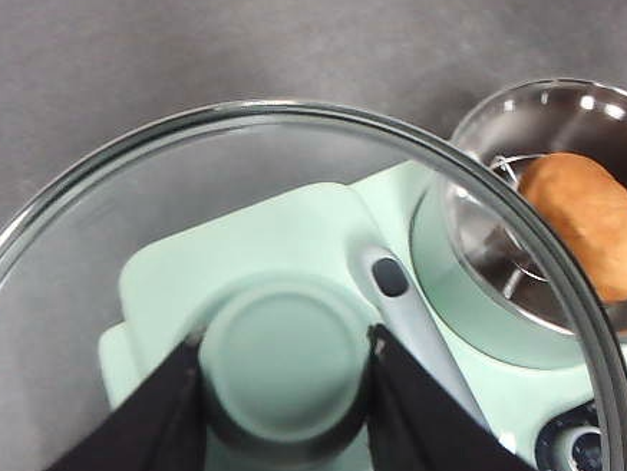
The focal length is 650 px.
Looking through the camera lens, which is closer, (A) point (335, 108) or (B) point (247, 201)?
(A) point (335, 108)

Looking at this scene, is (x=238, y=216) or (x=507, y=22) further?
(x=507, y=22)

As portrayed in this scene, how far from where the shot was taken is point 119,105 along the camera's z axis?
0.531 metres

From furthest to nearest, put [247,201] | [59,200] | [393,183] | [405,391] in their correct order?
1. [247,201]
2. [393,183]
3. [59,200]
4. [405,391]

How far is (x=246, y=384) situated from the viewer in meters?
0.105

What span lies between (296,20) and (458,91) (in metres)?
0.154

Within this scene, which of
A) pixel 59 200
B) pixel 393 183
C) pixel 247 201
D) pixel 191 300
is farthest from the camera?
pixel 247 201

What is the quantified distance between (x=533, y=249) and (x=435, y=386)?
0.293 feet

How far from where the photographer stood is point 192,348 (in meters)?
0.111

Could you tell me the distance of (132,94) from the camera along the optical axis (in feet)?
1.756

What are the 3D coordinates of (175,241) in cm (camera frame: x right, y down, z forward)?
(-8.5, 0.4, 40.1)

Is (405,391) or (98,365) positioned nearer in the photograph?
(405,391)

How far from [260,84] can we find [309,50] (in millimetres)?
54

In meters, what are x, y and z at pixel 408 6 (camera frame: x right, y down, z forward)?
(0.085, -0.205, 0.576)

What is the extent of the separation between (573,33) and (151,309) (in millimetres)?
435

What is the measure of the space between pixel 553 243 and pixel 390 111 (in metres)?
0.377

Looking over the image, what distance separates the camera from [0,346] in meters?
0.457

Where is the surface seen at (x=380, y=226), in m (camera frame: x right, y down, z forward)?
(0.045, -0.006, 0.443)

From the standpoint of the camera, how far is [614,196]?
0.362 metres

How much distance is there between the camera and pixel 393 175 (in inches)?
17.91

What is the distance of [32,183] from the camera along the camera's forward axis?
0.501 m

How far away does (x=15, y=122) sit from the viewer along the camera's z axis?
519 mm

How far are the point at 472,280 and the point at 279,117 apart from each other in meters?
0.201
